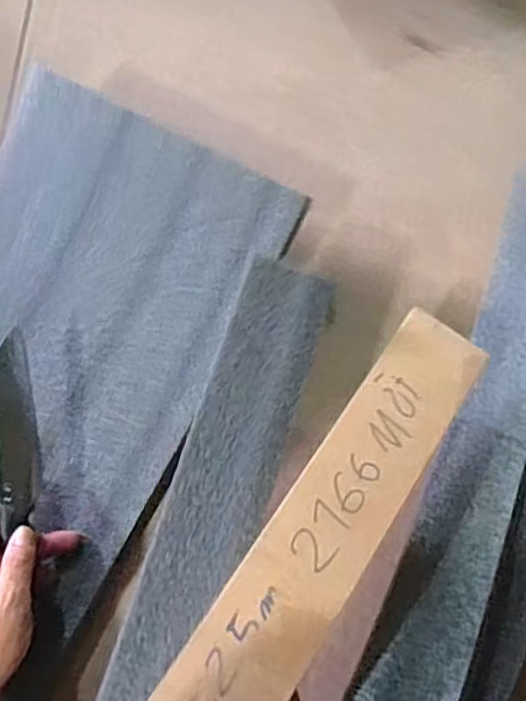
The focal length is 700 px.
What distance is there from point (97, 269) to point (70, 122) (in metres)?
0.137

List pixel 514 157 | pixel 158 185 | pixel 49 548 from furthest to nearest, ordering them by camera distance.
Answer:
pixel 514 157, pixel 158 185, pixel 49 548

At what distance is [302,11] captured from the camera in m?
0.804

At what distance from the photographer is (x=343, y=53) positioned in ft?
2.585

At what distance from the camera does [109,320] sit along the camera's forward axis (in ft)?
2.057

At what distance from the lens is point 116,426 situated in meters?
0.608

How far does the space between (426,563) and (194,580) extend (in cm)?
19.4

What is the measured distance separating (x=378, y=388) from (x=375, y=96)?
388 millimetres

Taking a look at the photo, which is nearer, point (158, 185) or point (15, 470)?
point (15, 470)

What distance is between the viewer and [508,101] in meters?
0.761

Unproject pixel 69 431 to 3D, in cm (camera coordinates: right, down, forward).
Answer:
(-16.7, 6.9, 60.6)

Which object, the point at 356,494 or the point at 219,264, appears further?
the point at 219,264

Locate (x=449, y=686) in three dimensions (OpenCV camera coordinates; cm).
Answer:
(12.8, 23.2, 49.2)

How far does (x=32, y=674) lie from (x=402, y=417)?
0.347 m

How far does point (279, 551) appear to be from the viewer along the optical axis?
0.477m

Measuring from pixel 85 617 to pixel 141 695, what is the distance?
134 millimetres

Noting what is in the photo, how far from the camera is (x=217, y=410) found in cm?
51.4

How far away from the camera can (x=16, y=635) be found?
473 mm

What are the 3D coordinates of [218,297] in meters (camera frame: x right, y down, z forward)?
(-0.040, -0.048, 0.619)

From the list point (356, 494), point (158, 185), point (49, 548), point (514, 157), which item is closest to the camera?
point (356, 494)

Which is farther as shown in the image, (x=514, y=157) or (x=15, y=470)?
(x=514, y=157)

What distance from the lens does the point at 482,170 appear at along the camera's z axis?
73.5cm

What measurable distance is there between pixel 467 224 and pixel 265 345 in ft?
0.986
